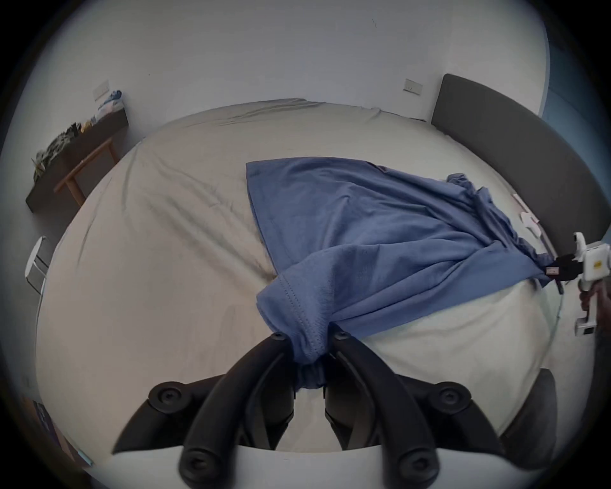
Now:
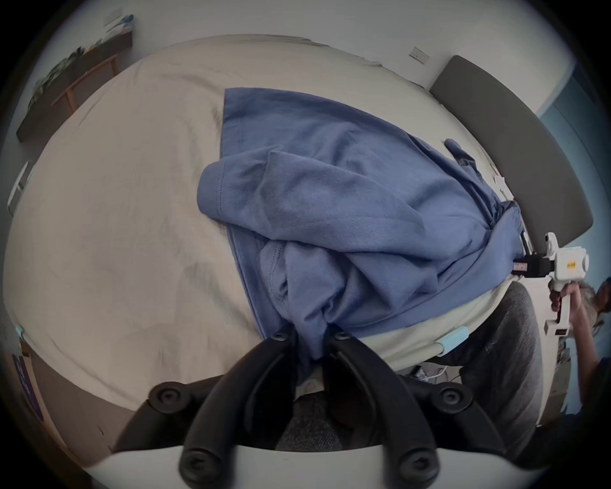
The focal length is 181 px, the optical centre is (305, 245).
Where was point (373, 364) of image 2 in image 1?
on the gripper
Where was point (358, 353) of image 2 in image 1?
on the gripper
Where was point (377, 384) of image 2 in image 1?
on the gripper
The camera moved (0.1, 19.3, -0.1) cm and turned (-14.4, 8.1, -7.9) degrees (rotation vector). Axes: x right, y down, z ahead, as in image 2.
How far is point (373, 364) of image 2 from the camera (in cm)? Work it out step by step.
Match in image 1: it moves with the camera, so can't triangulate
Depth by eye ≈ 6.2 cm
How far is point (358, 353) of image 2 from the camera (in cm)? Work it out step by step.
Match in image 1: it moves with the camera, so can't triangulate
Depth by eye ≈ 7.0 cm
